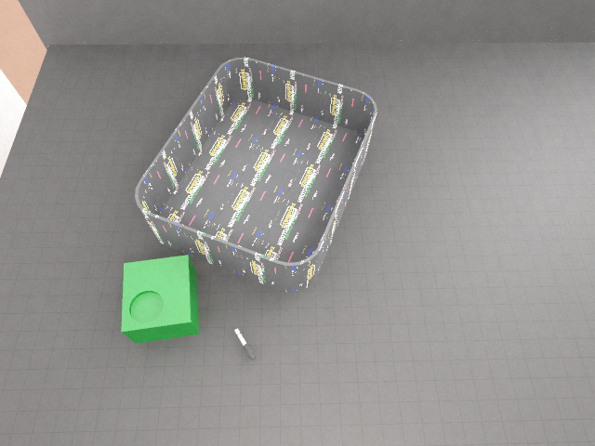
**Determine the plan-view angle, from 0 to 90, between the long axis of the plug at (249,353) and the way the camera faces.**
34 deg.

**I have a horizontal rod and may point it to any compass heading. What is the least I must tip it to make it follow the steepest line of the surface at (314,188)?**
0 deg.

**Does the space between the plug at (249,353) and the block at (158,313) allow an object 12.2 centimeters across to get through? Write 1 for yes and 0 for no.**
0

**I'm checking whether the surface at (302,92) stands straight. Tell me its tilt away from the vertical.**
0 deg.

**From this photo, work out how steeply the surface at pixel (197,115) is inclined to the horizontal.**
90 deg.

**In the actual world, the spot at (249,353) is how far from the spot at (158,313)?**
14.9 centimeters.

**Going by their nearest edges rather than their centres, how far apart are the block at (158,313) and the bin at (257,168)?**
2.2 centimeters.

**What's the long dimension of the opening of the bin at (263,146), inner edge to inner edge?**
36.5 centimeters.

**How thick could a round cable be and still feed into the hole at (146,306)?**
4.9 centimeters.

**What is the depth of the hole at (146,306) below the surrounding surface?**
0.7 centimeters.

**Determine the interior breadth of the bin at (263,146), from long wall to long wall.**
30.1 centimeters.

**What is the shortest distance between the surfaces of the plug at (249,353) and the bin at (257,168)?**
8.5 centimeters.

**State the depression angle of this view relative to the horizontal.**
61 deg.

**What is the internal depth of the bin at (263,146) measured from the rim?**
10.4 centimeters.

